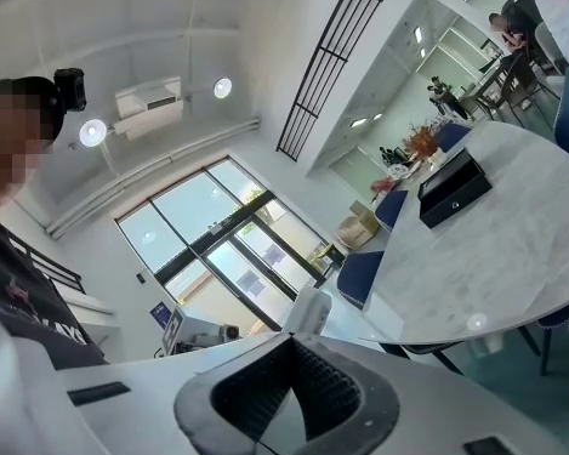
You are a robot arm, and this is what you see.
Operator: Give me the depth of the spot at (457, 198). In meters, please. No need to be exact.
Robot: Roughly 0.40 meters
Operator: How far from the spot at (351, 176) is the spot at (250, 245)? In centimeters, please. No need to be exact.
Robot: Roughly 387 centimeters
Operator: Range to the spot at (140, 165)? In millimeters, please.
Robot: Roughly 3341 millimeters
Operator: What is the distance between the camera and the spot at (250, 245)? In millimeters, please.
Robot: Roughly 4017 millimeters
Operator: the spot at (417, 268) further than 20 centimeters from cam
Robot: Yes
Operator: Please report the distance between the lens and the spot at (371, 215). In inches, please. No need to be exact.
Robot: Roughly 160 inches
